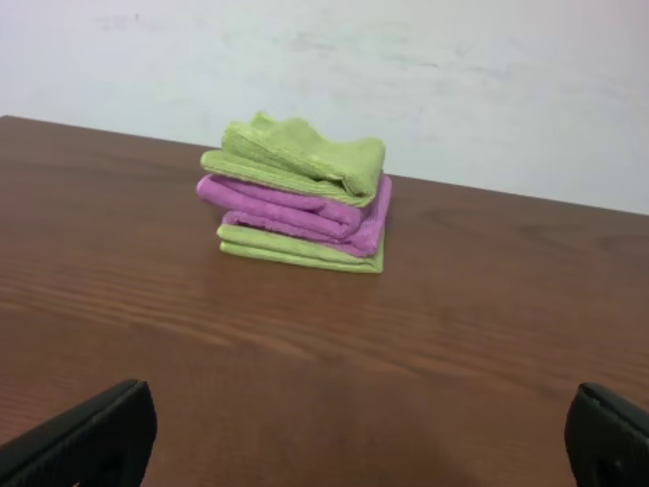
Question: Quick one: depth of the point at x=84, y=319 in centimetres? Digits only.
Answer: 34.7

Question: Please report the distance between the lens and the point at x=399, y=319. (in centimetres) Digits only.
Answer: 37.0

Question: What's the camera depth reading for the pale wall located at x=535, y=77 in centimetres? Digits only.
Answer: 56.3

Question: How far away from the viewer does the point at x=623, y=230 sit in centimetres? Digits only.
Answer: 54.0

